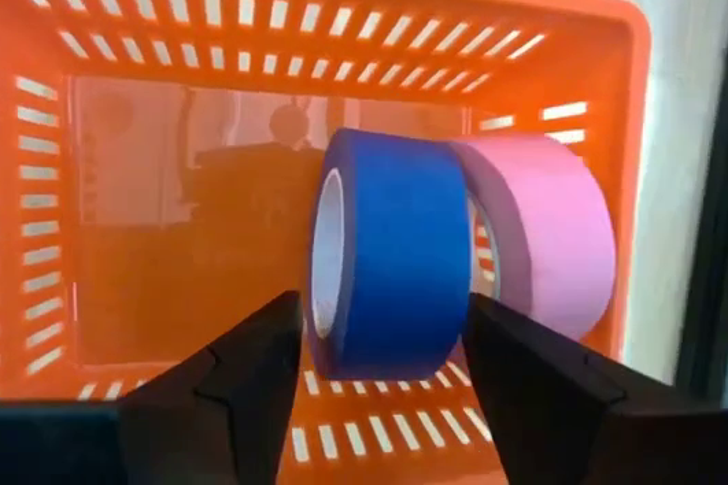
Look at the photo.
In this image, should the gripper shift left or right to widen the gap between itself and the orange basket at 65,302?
Right.
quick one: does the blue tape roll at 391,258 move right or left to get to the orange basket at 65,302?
Left.
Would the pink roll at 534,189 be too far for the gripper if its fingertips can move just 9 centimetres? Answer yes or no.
No.
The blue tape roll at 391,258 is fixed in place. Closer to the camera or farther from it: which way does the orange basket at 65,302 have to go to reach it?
Closer.
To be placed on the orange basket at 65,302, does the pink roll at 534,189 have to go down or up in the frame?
Down.
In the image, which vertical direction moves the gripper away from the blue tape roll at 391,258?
Down.
